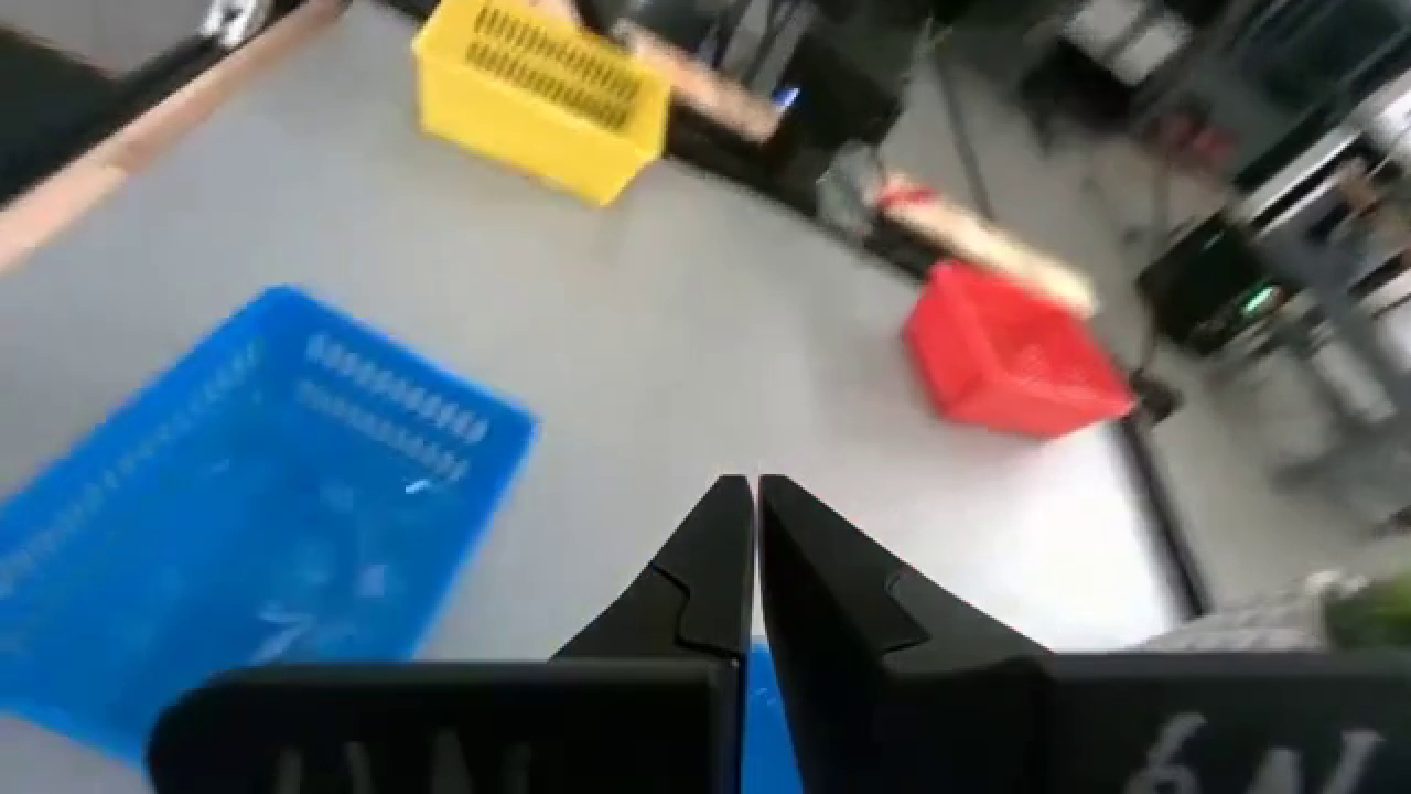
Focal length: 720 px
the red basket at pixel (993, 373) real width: 159 mm
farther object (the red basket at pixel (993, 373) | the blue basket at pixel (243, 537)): the red basket
